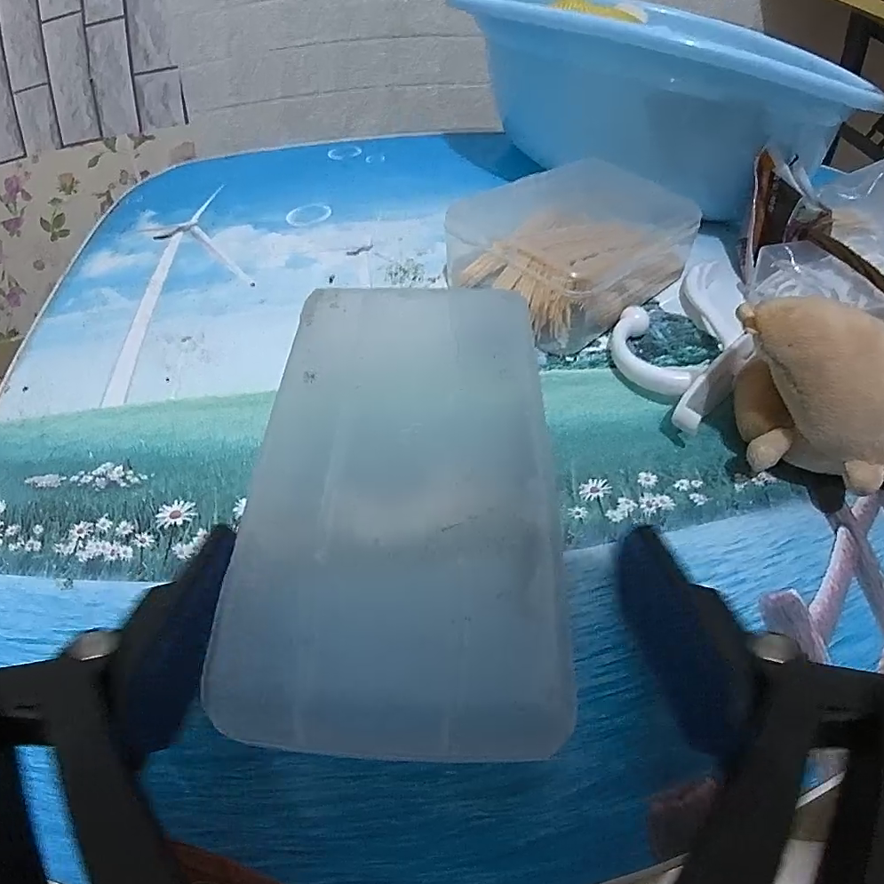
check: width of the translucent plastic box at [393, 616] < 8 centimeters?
Yes

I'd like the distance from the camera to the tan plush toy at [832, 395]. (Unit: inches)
4.1 inches

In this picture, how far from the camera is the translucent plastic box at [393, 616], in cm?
8.5 centimeters

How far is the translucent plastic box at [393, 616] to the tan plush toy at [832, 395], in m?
0.110 meters

